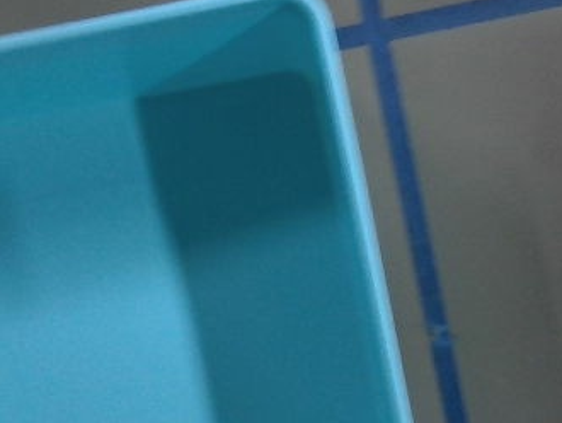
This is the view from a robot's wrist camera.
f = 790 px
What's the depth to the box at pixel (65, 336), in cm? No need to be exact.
37cm.
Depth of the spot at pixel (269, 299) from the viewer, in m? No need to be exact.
0.36m.
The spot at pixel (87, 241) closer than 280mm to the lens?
Nope.
